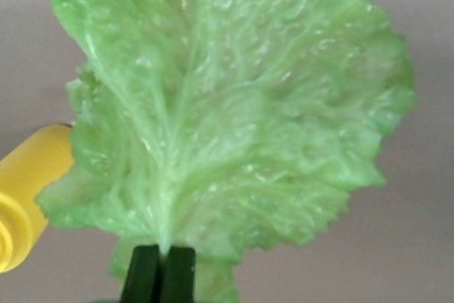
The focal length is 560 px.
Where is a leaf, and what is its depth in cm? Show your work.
Location: (221, 97)
Opposite edges: (71, 103), (405, 114)
Span in the image = sqrt((405 - 71)^2 + (114 - 103)^2) = 334 px
Actual span: about 9.8 cm
Depth = focal length * actual span / span in the image = 560 * 9.8 / 334 = 16.4 cm
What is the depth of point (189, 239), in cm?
15.8
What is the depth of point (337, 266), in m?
0.434
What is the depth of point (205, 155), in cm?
15.7
